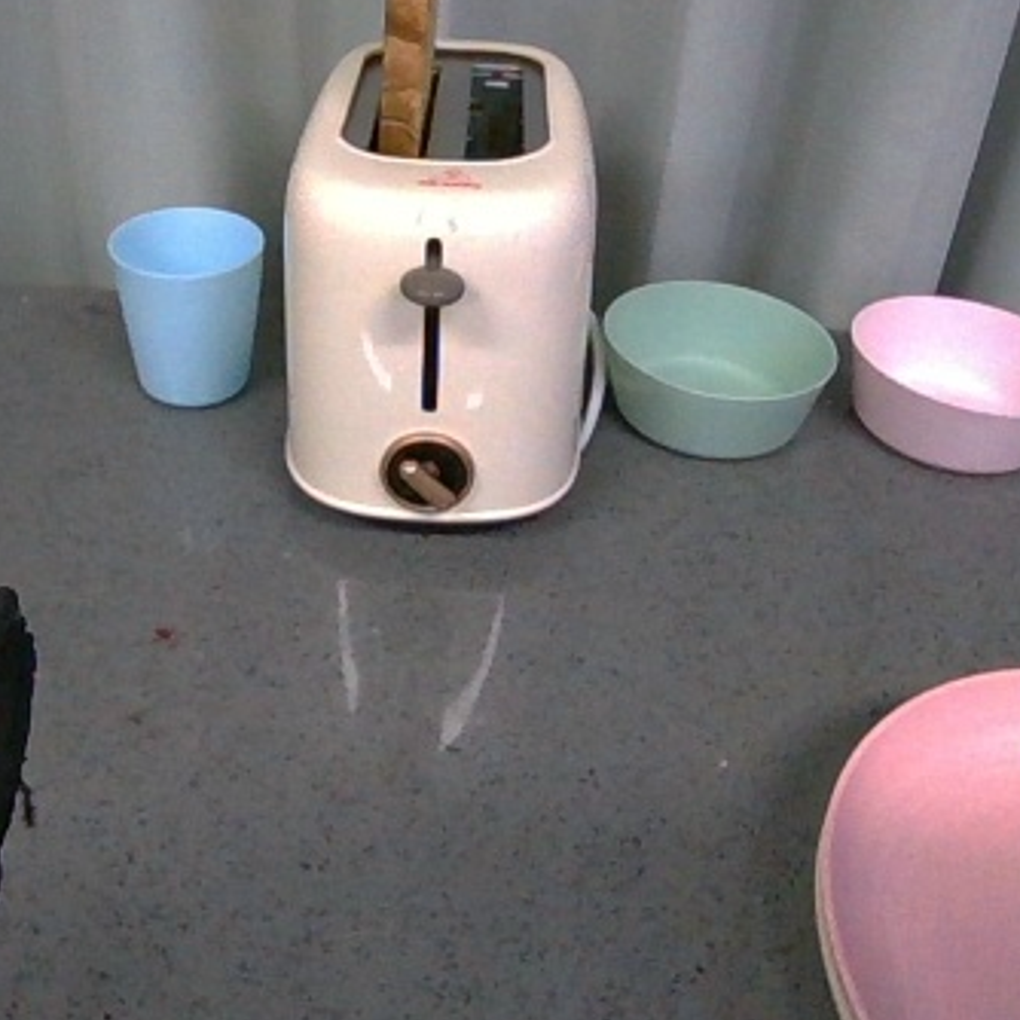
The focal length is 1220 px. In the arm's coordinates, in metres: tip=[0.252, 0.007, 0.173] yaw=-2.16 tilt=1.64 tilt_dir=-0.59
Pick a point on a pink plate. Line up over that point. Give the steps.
Pink plate: at (975, 972)
Going straight down, the gripper lands: below the image
Gap right in the image ≈ 0.171 m
Gap up in the image ≈ 0.172 m
Image right, in the arm's axes = (cos(yaw), sin(yaw)) = (cos(-2.16), sin(-2.16)) = (-0.556, -0.831)
Image up, in the arm's axes = (-sin(yaw), cos(yaw)) = (0.831, -0.556)
Move = gap right × image right + gap up × image up = 0.171 × (-0.556, -0.831) + 0.172 × (0.831, -0.556) = (0.048, -0.238) m
Target = tip + move = (0.252, 0.007) + (0.048, -0.238) = (0.300, -0.231) m
Distance to move = √(0.048² + (-0.238)²) = 0.243 m
Lined up already (within 0.02 m)? 0.243 ≥ 0.02, so no
